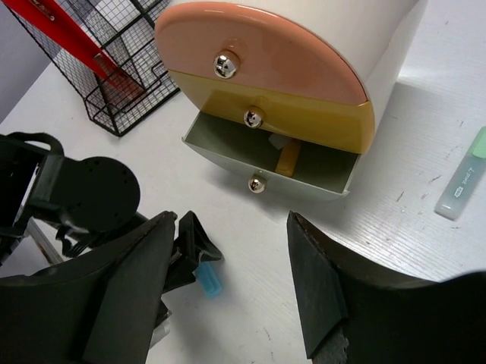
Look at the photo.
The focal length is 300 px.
Prompt: gap between jaw tips and the bottom drawer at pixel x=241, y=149?
Response: 27.1 cm

Prompt: Is the gripper going to be short of the mint-green highlighter even after moving 20 cm in the direction it points? (Y/N)
Response: N

Prompt: My fingers vs the mint-green highlighter: how far apart, left to right?
Response: Right: 24.2 cm

